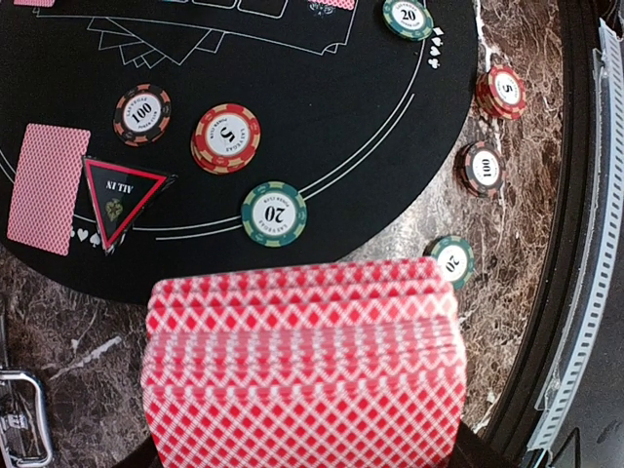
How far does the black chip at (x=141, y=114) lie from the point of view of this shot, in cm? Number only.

18.9

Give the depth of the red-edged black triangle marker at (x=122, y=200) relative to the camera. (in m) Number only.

0.187

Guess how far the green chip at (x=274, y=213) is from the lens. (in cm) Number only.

20.3

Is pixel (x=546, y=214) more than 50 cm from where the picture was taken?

Nope

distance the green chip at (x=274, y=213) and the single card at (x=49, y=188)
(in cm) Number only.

16.4

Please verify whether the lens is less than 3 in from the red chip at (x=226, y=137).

Nope

